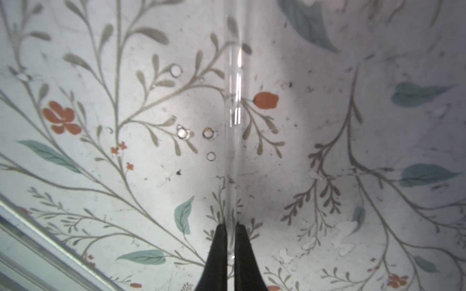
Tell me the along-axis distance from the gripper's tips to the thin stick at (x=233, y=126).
0.4 inches
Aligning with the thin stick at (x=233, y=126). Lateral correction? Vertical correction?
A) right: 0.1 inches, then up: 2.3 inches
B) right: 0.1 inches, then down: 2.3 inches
A
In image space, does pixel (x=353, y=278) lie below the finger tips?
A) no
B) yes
B
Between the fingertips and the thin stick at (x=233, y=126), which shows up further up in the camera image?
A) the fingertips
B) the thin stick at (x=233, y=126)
B
